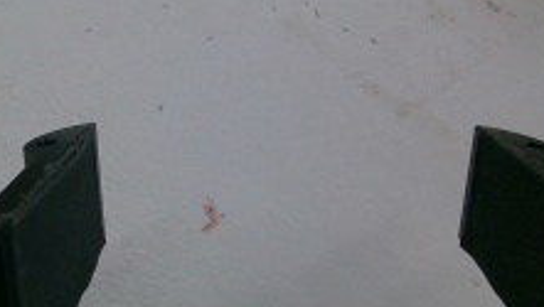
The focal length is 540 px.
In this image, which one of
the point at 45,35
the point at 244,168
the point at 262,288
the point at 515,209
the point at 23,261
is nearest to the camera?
the point at 23,261

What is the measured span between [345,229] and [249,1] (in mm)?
131

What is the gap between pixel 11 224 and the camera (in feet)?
0.217

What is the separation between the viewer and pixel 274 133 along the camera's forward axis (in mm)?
208

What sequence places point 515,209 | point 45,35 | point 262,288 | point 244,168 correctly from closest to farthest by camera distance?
point 515,209 < point 262,288 < point 244,168 < point 45,35

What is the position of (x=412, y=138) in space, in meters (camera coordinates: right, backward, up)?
(0.054, -0.214, 0.006)

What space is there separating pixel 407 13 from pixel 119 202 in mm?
170

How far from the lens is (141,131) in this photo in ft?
0.660

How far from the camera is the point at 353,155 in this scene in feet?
0.673

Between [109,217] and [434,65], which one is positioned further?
[434,65]

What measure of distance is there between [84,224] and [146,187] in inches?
3.75

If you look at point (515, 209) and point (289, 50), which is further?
point (289, 50)

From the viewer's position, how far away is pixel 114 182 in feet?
0.609

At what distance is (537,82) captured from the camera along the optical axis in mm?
244

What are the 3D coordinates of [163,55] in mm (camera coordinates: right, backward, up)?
(-48, -229, 43)

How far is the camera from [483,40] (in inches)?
10.17

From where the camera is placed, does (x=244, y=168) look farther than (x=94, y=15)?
No

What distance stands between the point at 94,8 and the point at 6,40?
4.3cm

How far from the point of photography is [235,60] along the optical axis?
0.232 metres

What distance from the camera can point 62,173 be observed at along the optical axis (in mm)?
82

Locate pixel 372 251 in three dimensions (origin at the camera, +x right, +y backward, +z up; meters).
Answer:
(0.033, -0.181, -0.032)

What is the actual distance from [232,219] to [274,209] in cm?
1.5

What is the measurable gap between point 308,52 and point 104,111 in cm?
9.3
